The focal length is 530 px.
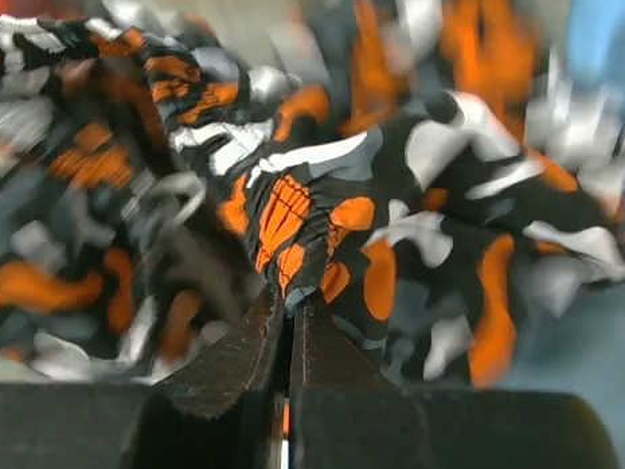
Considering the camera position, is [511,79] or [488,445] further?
[511,79]

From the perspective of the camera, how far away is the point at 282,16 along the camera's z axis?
15.52 inches

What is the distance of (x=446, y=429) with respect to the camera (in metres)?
0.032

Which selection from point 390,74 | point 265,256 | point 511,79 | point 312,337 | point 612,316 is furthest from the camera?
point 390,74

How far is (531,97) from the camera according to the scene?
29.0cm

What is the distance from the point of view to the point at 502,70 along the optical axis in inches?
12.19

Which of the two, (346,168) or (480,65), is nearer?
(346,168)

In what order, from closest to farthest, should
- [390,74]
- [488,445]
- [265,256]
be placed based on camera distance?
[488,445], [265,256], [390,74]

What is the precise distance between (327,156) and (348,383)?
0.083 metres

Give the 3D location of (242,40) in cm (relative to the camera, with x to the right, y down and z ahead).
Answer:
(-5.3, -14.8, 40.0)

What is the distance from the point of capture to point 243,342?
0.098m

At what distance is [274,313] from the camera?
11.6 centimetres

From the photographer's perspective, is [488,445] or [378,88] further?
[378,88]

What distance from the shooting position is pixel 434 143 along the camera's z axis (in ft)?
0.528

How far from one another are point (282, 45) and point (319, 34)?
36 mm

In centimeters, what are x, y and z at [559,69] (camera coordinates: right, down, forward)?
(14.1, -9.4, 29.8)

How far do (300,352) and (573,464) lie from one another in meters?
0.065

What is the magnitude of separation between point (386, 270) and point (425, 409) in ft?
0.409

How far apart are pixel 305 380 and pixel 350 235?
65mm

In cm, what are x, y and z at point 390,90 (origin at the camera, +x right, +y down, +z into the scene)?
(4.9, -9.1, 33.2)

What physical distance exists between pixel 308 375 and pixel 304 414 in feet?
0.166

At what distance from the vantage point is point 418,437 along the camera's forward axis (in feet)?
0.106

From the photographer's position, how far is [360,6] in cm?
35.0
